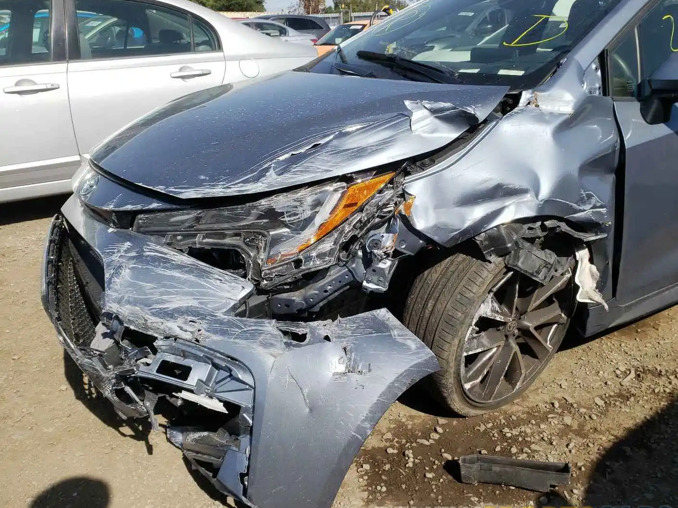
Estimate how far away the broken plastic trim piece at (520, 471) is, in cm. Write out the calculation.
Endpoints: (459, 468), (569, 479)
True size ≈ 39.3 cm
Apparent size = sqrt((569 - 459)^2 + (479 - 468)^2) = 111 px
Focal length ≈ 620 px
Depth = focal length * true size / apparent size = 620 * 39.3 / 111 = 219.5 cm
